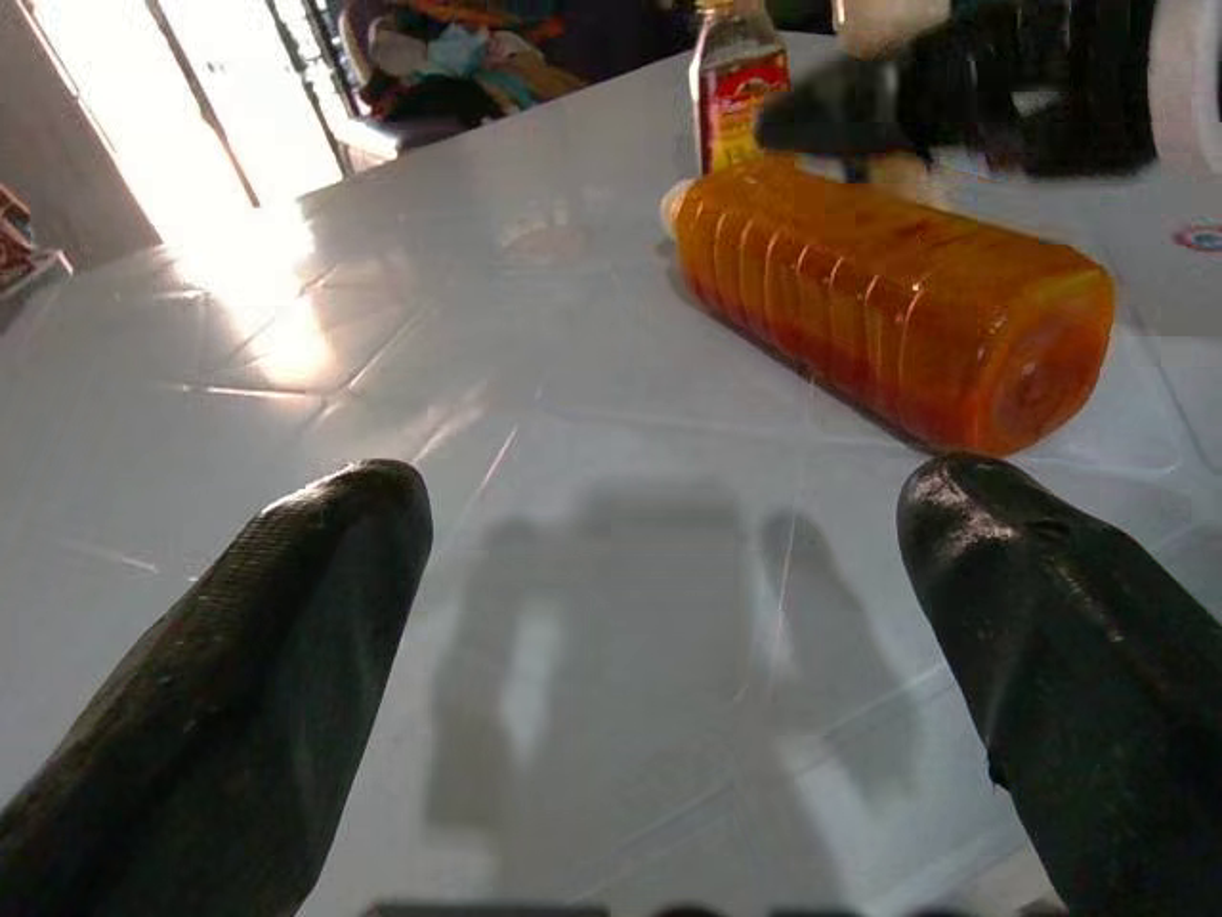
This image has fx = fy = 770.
Prompt: Width of the orange bottle please. Report lengths in mm.
Response: 70 mm.

